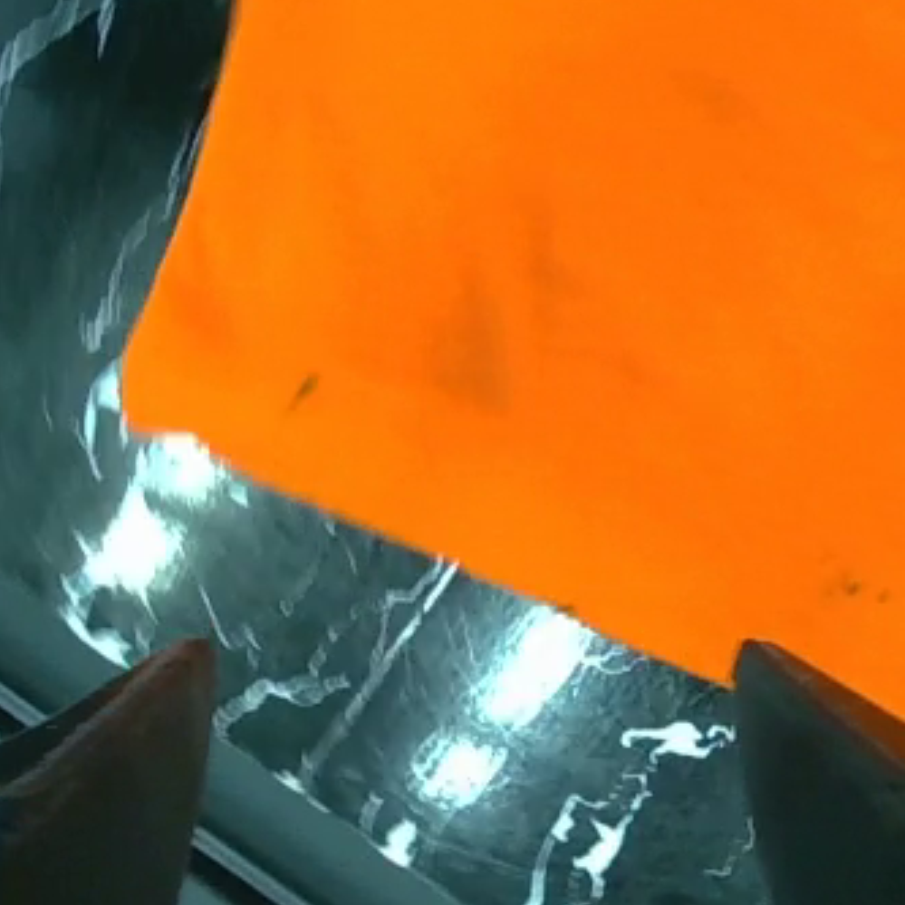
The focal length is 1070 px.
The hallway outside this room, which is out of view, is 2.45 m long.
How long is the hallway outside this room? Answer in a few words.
2.45 m
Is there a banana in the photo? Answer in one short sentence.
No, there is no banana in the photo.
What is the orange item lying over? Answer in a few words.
A dark, shiny surface with pale veins
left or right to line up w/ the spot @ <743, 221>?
right
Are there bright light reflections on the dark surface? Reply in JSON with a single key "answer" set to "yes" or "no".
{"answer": "yes"}
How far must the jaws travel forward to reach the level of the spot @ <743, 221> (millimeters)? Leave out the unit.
114
